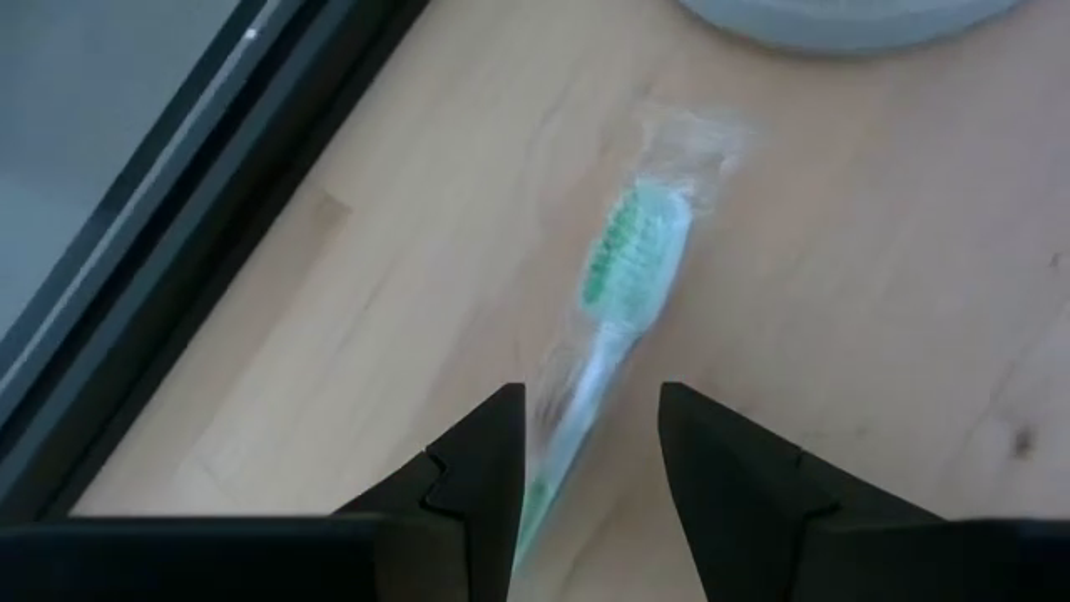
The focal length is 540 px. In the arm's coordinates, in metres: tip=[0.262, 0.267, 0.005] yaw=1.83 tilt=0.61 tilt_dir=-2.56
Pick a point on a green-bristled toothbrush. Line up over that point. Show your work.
Green-bristled toothbrush: at (622, 285)
Going straight down, the gripper lands at: (595, 402)
Gap right in the picture ≈ 0.007 m
Gap up in the picture ≈ 0.025 m
Picture right, in the arm's axes = (cos(yaw), sin(yaw)) = (cos(1.83), sin(1.83)) = (-0.256, 0.967)
Picture up, in the arm's axes = (-sin(yaw), cos(yaw)) = (-0.967, -0.256)
Move = gap right × picture right + gap up × picture up = 0.007 × (-0.256, 0.967) + 0.025 × (-0.967, -0.256) = (-0.026, 0.000) m
Target = tip + move = (0.262, 0.267) + (-0.026, 0.000) = (0.236, 0.267) m
Distance to move = √((-0.026)² + 0.000²) = 0.026 m
Lined up before moving (within 0.02 m)? 0.026 ≥ 0.02, so no
